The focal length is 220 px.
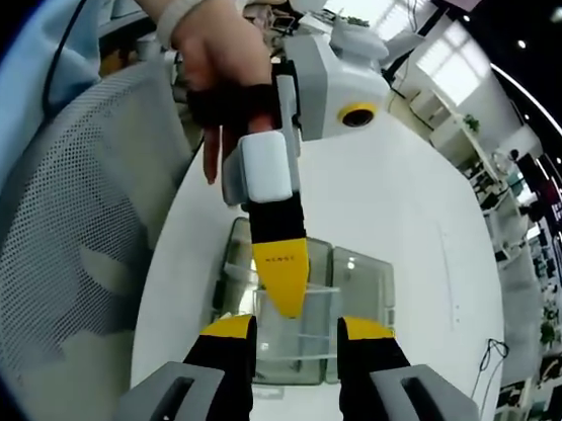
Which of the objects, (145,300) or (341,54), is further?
(145,300)

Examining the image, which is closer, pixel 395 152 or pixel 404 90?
pixel 395 152

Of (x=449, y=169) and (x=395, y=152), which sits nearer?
(x=395, y=152)

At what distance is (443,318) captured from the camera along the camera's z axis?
30.9 cm

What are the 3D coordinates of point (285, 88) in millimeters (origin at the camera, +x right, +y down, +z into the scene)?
(1, -66, 102)

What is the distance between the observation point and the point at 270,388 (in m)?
0.143

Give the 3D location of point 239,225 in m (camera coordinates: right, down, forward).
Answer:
(-0.042, 0.015, 0.214)

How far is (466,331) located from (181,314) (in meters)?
0.612

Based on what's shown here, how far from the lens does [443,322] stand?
30.4 cm

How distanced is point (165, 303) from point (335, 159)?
1.204 ft

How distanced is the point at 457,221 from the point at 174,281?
76.0 centimetres

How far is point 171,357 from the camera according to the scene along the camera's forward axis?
0.525 feet

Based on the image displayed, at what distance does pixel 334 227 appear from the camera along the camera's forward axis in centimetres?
31.6

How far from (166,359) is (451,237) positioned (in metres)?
0.672

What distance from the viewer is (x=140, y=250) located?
221 mm

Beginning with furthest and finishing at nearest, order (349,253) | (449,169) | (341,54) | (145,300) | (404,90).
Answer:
(404,90), (449,169), (349,253), (145,300), (341,54)

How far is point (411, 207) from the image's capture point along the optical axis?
0.429m

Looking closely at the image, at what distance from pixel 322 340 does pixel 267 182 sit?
0.596 feet

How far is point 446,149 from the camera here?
9.017ft

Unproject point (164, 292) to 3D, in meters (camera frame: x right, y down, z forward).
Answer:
(-0.126, 0.085, 0.192)

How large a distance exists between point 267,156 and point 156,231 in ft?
0.746

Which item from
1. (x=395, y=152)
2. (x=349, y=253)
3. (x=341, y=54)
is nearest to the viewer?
(x=341, y=54)

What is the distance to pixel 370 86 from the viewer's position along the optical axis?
10.5 cm
